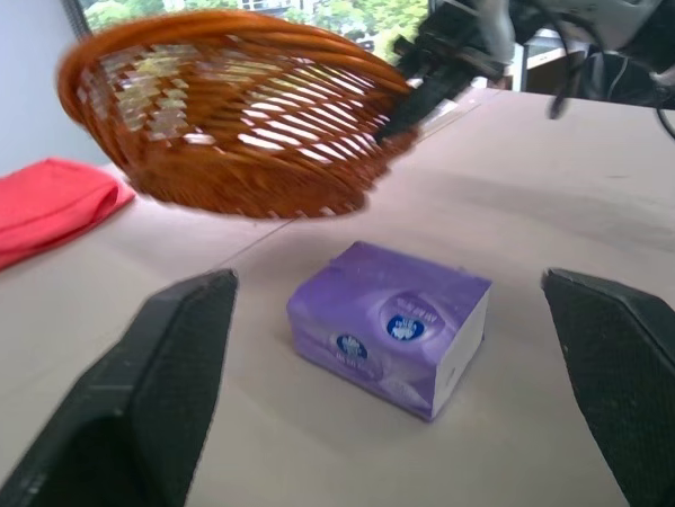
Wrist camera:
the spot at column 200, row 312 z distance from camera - 7.8cm.
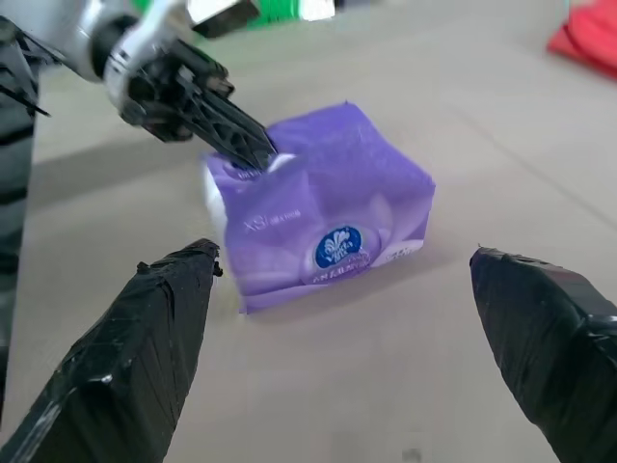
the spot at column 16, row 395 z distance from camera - 19.0cm.
